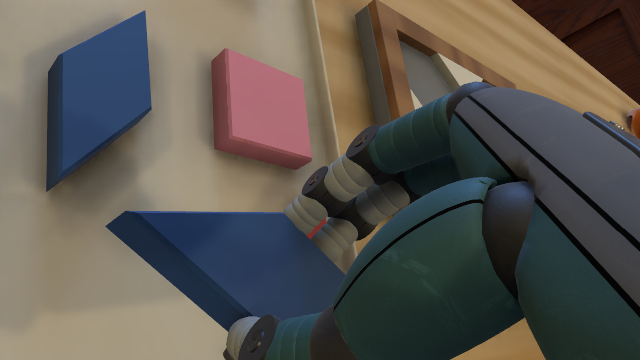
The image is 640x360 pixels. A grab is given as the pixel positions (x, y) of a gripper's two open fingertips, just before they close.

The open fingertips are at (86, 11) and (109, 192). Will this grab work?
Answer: Yes

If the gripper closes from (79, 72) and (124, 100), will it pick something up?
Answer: No

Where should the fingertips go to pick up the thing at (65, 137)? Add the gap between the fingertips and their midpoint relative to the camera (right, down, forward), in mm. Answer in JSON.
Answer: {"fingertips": [[14, 77], [163, 112]], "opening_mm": 59, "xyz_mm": [-92, -34, 206]}

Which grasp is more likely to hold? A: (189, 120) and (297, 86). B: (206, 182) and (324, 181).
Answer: A

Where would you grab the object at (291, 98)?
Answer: [[190, 97], [308, 116]]

